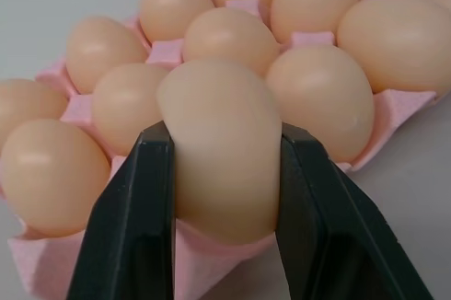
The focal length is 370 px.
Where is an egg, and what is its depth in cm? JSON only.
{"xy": [56, 170], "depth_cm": 12.7}
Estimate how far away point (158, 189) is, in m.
0.068
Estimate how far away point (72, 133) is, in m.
0.135
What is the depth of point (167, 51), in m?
0.166
